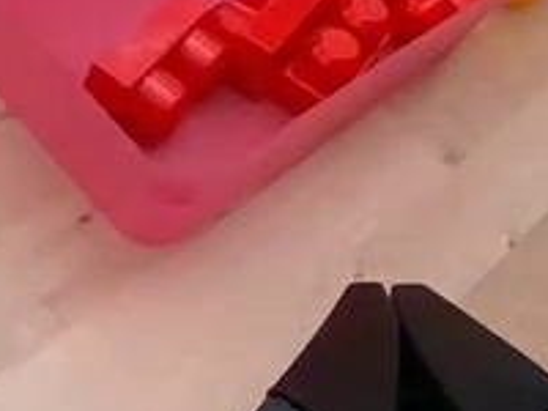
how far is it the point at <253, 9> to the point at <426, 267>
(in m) 0.15
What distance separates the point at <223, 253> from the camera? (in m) 0.38
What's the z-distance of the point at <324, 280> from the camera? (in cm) 39
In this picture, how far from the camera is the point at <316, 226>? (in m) 0.40
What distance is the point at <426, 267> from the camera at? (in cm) 41
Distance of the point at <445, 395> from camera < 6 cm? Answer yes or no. no
